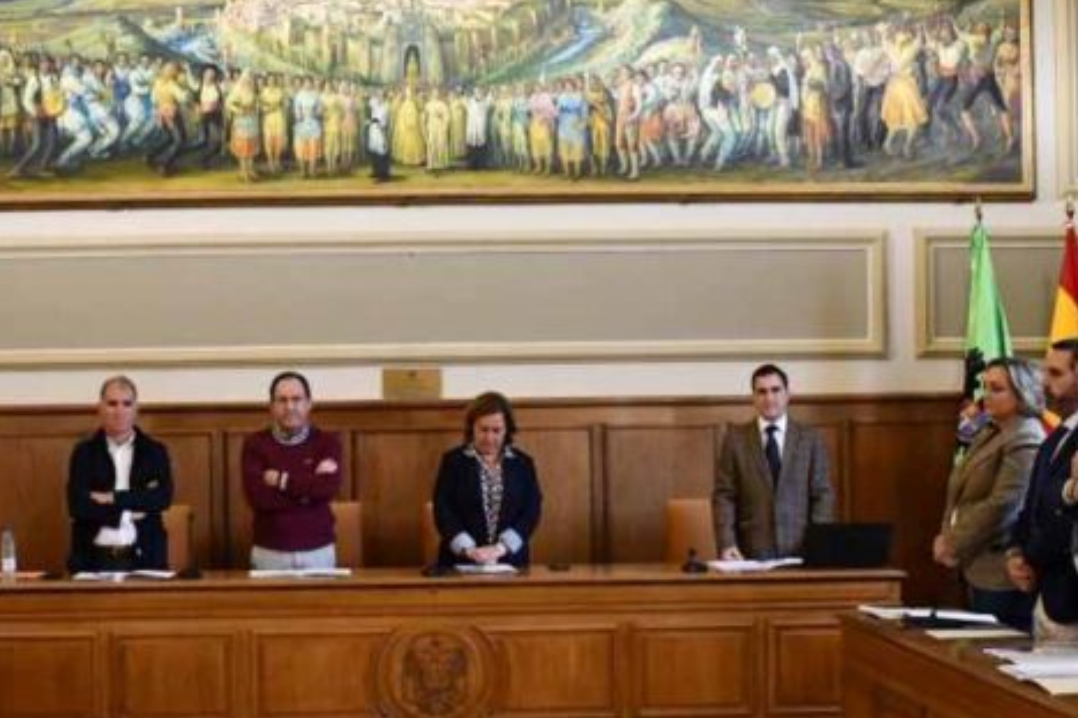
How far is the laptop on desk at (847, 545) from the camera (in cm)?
783.2
